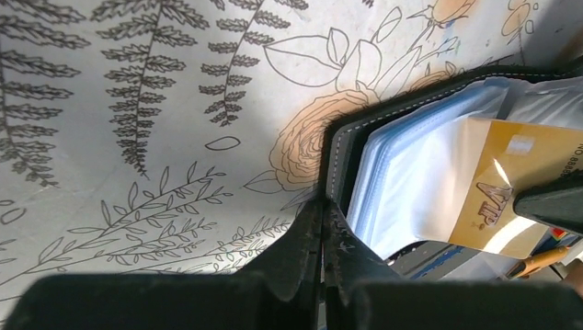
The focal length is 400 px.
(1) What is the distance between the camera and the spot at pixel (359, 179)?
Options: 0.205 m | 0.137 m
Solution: 0.137 m
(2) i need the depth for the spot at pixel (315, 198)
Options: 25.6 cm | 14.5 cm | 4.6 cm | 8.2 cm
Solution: 14.5 cm
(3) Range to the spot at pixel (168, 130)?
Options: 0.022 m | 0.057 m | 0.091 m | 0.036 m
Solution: 0.091 m
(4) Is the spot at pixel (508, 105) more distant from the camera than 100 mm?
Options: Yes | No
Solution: Yes
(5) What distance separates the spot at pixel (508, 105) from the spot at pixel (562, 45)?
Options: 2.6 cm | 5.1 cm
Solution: 5.1 cm
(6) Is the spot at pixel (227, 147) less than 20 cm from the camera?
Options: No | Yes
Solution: Yes
